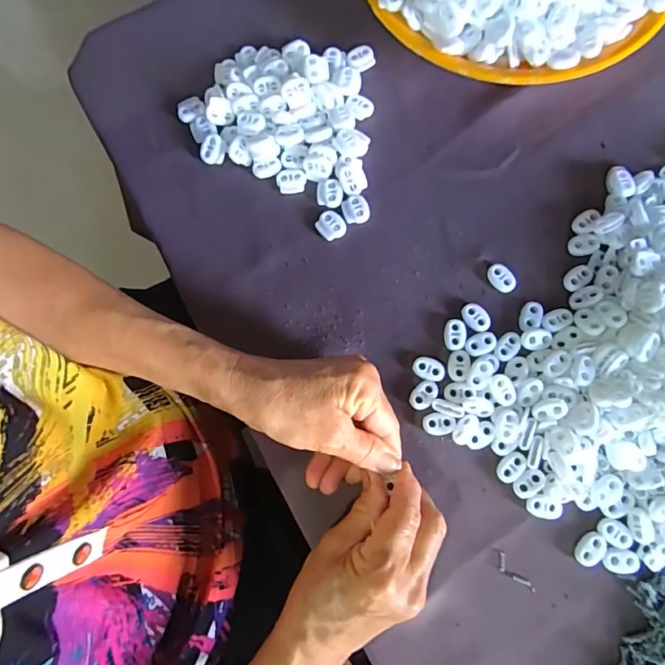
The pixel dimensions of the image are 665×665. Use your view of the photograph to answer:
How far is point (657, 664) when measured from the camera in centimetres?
25.7

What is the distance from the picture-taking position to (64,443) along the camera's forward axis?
10.29 inches

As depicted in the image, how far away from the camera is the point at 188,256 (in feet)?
1.18

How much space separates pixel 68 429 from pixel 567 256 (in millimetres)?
348

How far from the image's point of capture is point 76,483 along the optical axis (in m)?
0.25

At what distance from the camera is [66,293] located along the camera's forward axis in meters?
0.28

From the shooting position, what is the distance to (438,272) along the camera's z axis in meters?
0.34

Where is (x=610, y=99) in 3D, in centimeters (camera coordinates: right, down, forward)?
(22.1, -18.3, 35.6)

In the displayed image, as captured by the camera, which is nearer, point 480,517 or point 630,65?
point 480,517

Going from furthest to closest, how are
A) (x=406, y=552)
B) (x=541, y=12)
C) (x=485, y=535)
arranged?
(x=541, y=12)
(x=485, y=535)
(x=406, y=552)

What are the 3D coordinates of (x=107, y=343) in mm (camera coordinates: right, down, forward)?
(-128, 7, 274)

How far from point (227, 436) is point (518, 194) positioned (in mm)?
305

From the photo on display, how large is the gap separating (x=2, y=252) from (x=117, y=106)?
0.18 m

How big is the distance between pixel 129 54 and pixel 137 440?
1.056 feet

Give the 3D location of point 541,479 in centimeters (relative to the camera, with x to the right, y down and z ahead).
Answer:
(14.0, 9.8, 29.0)

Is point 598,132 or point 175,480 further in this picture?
point 598,132

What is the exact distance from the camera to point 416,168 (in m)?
0.36

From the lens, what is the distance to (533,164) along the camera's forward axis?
35.0 centimetres

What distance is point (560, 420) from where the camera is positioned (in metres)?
0.29

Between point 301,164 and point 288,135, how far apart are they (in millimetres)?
24

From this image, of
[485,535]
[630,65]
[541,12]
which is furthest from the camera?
[630,65]

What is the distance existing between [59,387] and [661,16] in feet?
1.56

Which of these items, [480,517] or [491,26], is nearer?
[480,517]
